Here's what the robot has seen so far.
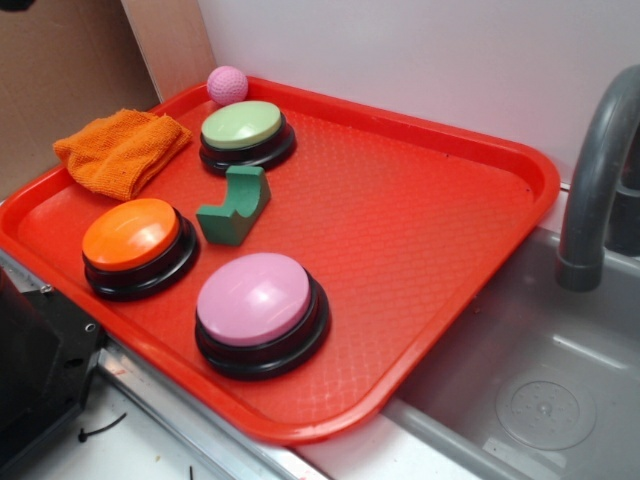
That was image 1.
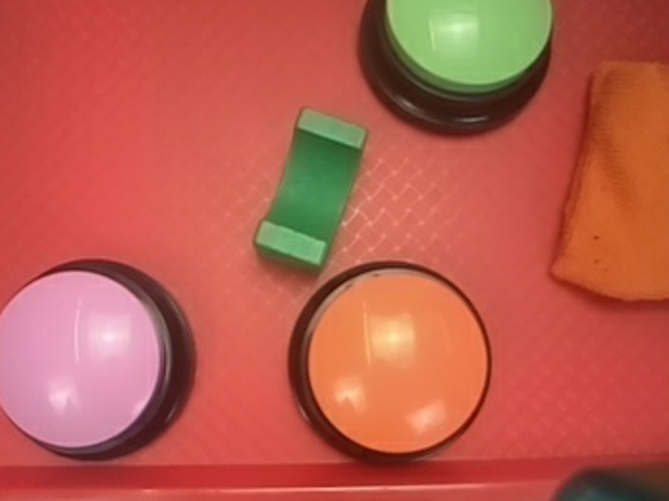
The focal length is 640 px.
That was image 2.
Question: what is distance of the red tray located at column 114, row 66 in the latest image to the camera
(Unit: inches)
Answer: 11.7

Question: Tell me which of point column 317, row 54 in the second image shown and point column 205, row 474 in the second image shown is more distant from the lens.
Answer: point column 317, row 54 in the second image shown

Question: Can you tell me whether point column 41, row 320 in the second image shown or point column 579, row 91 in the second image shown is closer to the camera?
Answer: point column 41, row 320 in the second image shown

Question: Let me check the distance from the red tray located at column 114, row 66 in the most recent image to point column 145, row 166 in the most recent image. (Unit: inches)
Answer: 2.0

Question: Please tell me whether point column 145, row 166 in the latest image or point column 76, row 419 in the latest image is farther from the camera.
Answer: point column 145, row 166 in the latest image

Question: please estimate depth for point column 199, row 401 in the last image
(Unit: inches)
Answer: 10.7

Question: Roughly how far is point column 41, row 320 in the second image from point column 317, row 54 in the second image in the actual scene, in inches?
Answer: 6.7

